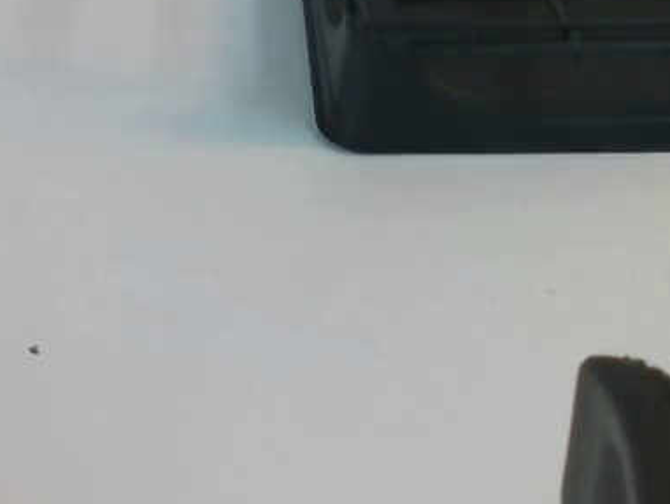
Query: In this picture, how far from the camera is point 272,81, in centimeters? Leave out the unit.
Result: 39.9
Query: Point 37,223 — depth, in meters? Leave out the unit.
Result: 0.338
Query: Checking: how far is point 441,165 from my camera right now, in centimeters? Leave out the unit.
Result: 36.6
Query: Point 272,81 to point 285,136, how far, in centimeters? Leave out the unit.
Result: 3.4
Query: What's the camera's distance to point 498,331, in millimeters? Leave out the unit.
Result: 310
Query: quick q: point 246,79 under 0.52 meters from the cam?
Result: Yes.
